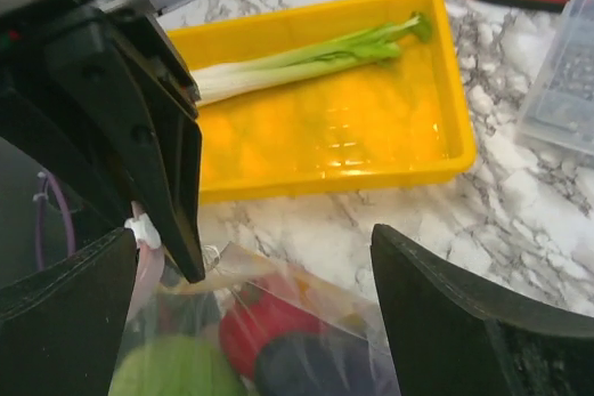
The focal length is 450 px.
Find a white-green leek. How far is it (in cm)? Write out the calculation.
Location: (220, 81)
Edges: (309, 46), (317, 75)
Apparent span = √((317 - 309)² + (75 - 46)²) = 30 px
Actual span ≈ 4.0 cm
Depth = focal length × actual span / apparent span = 450 × 4.0 / 30 = 60.0 cm
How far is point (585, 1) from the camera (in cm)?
50.0
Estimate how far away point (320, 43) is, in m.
0.577
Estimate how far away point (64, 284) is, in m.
0.093
